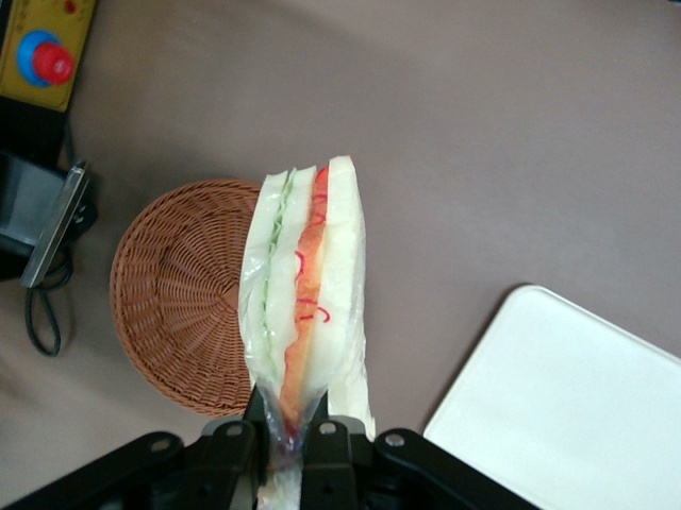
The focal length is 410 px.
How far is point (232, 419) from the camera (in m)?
0.123
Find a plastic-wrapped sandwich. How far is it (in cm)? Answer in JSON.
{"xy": [308, 292], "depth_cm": 14.7}
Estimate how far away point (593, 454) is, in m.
0.526
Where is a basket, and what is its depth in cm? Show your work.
Position in the image: (180, 299)
Edges: (177, 401), (186, 185)
Size in the image = √((186 − 177)² + (401 − 185)²) = 216 px
Real size ≈ 26.9 cm
Distance from the camera = focal length × real size / size in the image = 410 × 26.9 / 216 = 51.1 cm
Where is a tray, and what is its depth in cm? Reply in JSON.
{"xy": [563, 398], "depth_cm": 51.9}
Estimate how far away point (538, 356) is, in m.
0.514
